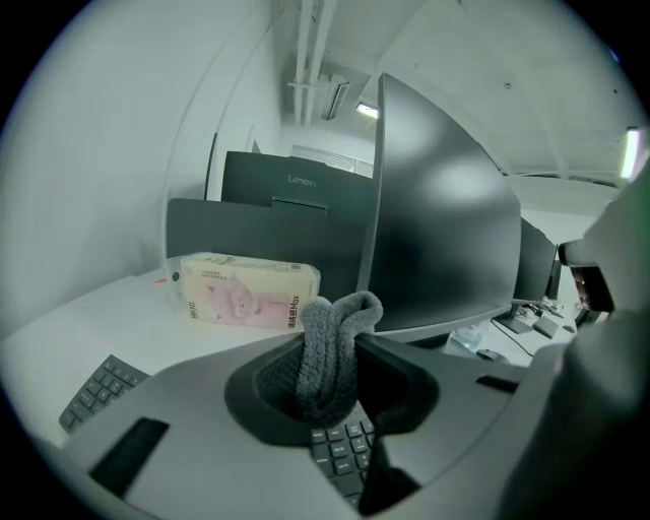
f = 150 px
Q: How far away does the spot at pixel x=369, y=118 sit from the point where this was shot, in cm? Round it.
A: Roughly 225 centimetres.
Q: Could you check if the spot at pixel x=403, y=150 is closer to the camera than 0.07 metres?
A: Nope.
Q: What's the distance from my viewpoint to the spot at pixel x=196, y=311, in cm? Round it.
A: Roughly 26 centimetres.
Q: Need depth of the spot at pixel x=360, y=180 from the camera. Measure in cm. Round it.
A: Roughly 51 centimetres.
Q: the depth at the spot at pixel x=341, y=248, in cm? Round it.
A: Roughly 40 centimetres.
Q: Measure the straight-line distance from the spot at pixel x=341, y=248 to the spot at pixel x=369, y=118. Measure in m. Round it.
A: Roughly 3.31 metres.
